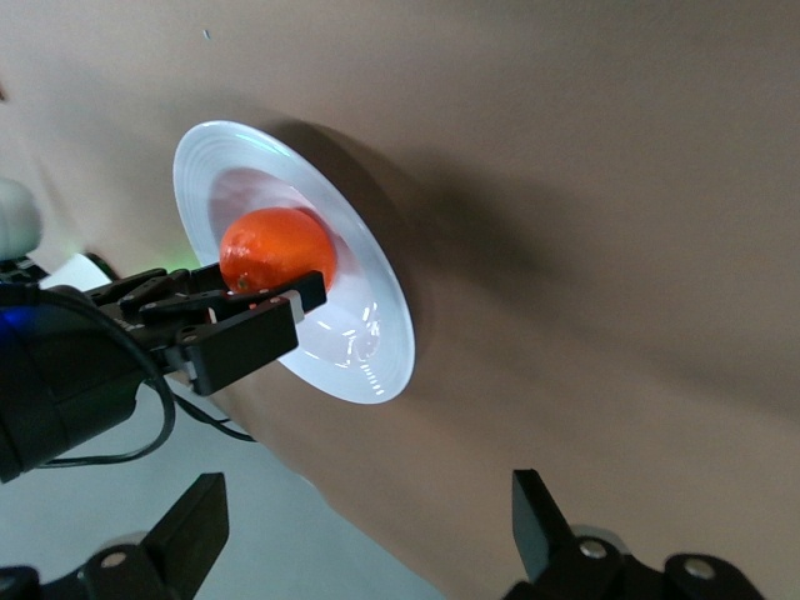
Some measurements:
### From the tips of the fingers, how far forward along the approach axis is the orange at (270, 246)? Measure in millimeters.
130 mm

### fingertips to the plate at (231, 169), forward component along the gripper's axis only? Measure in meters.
0.158 m

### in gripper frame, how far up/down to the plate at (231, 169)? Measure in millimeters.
126 mm up

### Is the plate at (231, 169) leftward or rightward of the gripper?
Left

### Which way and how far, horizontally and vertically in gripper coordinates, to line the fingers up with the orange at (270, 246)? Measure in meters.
0.065 m left / 0.078 m up

